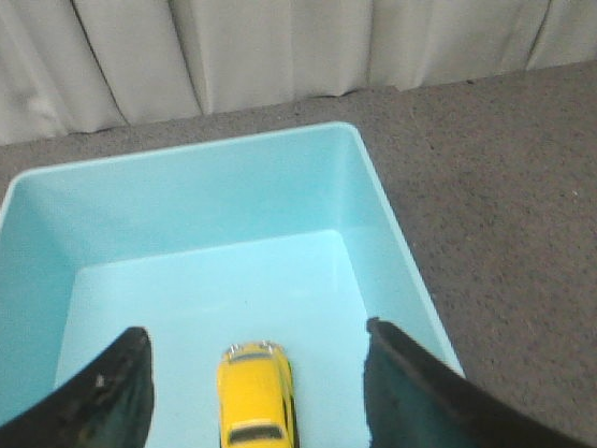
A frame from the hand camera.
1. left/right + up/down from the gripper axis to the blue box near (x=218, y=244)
Left 2.4 centimeters, then down 8.5 centimeters.
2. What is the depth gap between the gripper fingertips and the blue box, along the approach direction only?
~30.3 centimeters.
